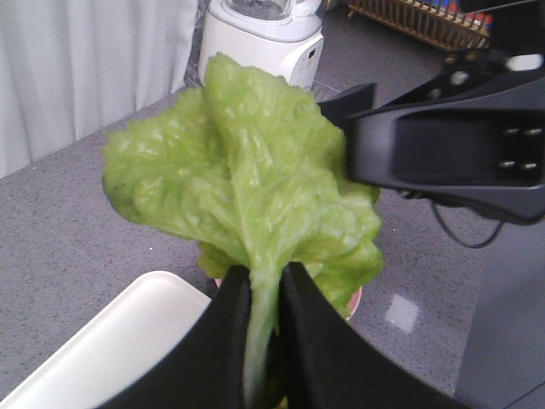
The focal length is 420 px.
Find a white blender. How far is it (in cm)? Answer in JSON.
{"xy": [273, 36], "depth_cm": 72.6}
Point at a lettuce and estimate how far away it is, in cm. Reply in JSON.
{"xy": [235, 170], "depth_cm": 12.0}
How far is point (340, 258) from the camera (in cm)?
13.2
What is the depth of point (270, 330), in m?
0.104
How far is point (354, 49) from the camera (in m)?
1.180
